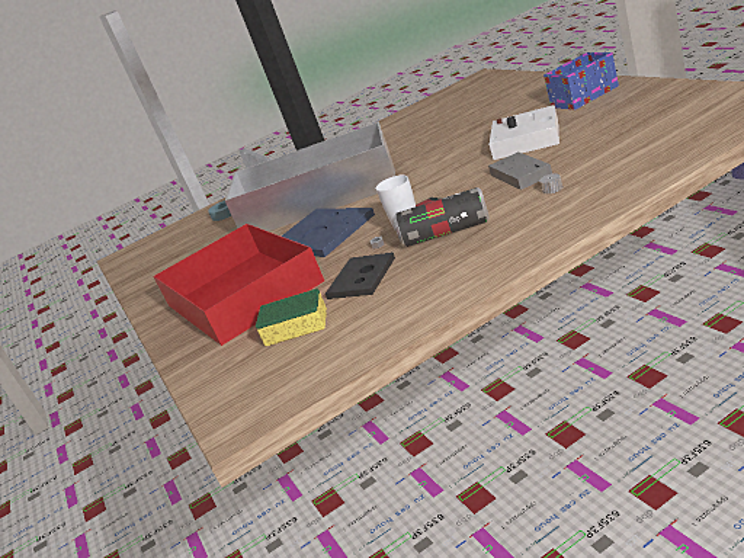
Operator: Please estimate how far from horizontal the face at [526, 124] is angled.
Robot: around 2 deg
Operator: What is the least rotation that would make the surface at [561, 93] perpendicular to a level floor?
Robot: around 0 deg
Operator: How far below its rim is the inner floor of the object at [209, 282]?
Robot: around 2.2 inches
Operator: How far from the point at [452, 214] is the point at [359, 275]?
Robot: around 6.3 inches
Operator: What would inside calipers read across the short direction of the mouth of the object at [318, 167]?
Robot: around 6.0 inches
